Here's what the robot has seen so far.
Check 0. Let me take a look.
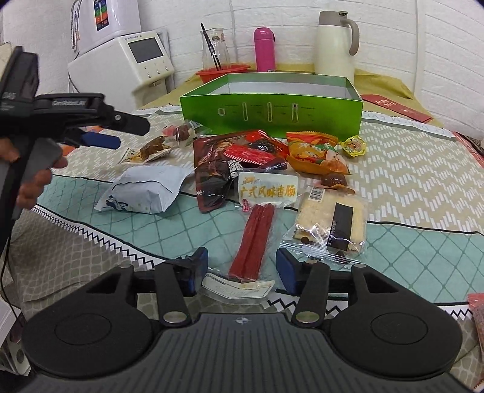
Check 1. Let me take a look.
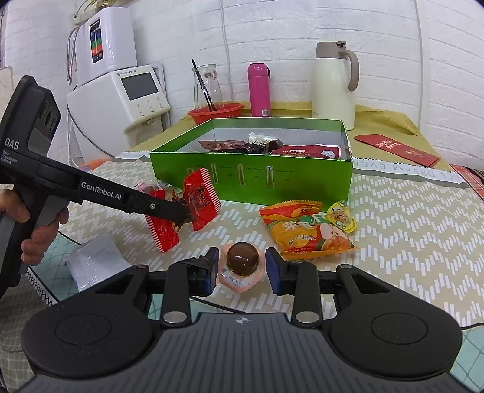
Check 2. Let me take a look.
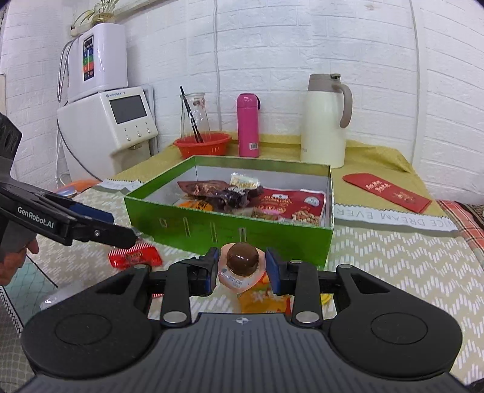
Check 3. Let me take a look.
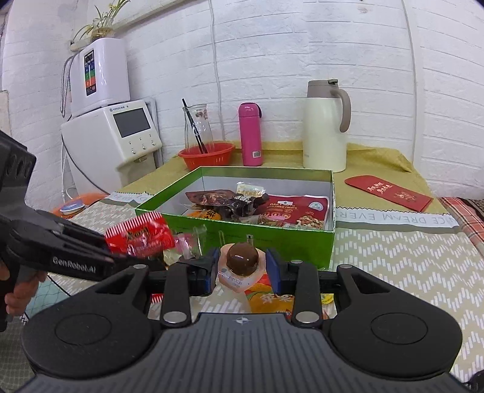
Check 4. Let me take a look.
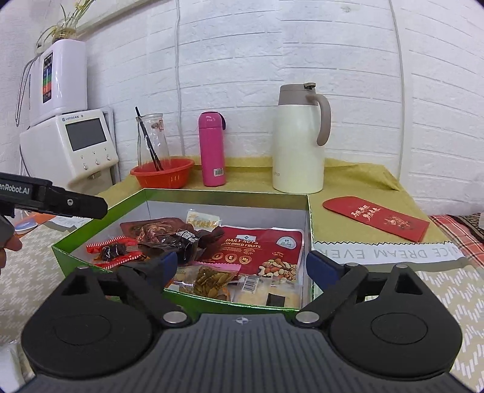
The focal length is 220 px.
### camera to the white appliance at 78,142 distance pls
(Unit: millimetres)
566

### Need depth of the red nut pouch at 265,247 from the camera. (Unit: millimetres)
287

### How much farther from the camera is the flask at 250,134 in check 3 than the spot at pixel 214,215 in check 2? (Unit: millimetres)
419

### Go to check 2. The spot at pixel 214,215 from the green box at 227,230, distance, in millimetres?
22

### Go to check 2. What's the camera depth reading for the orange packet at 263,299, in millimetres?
191

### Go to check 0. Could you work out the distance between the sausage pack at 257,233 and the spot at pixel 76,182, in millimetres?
313

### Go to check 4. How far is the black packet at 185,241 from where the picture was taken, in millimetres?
255

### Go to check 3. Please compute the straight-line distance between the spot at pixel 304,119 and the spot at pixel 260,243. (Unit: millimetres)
469

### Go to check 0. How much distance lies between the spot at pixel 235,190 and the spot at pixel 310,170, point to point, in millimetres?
86

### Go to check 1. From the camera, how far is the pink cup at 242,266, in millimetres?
136

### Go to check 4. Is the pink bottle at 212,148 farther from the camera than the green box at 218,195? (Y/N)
Y

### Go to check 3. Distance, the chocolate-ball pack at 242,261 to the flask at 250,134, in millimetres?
570

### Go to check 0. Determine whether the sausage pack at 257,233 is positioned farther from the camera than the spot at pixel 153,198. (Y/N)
N

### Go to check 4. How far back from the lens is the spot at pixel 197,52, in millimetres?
566

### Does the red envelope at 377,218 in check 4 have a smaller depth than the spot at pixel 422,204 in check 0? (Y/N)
N

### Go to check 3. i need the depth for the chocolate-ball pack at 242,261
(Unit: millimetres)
140

